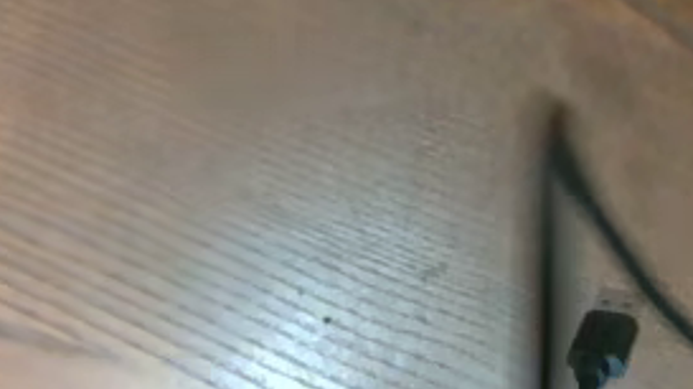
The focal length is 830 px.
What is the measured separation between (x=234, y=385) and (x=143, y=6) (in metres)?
0.14

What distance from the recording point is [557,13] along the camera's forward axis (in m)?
0.29

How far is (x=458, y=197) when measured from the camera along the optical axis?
302 millimetres

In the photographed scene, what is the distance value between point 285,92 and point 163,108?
0.04 metres

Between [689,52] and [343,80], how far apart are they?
4.96 inches

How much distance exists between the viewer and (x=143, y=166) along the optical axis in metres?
0.32

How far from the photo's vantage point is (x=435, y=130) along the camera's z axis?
30.1 cm

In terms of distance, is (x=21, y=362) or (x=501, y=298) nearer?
(x=501, y=298)

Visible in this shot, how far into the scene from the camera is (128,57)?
0.32 metres

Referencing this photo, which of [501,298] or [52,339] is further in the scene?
[52,339]

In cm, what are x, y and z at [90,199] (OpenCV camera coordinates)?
(-9.2, 0.1, 32.6)

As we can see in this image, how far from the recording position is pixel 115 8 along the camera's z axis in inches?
12.41

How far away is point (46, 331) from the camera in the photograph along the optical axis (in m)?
0.34

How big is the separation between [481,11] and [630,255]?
0.10m

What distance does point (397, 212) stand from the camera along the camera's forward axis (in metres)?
0.31

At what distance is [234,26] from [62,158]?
81 mm

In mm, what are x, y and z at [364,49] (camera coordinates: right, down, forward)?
(7, -52, 301)

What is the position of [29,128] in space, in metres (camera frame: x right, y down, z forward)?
(-0.113, -0.025, 0.327)

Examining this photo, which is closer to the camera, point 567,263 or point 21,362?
point 567,263

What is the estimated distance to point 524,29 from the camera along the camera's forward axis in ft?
0.95
